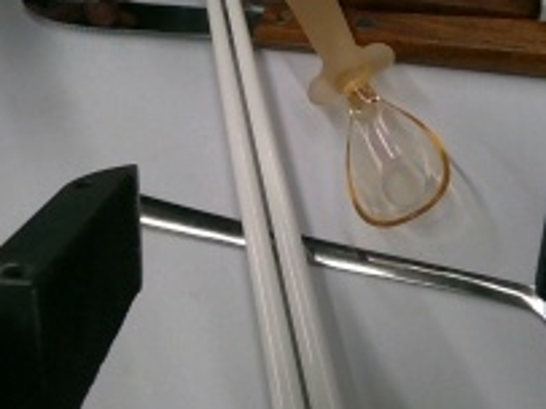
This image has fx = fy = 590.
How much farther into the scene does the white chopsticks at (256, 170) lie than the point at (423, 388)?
3.9 centimetres

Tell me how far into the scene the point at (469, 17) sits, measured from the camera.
17.7 centimetres

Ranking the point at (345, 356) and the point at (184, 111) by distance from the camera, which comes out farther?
the point at (184, 111)

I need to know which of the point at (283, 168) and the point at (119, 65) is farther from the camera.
the point at (119, 65)

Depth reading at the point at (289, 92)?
18.6 centimetres

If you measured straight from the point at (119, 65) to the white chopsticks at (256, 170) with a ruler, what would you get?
7.3 centimetres

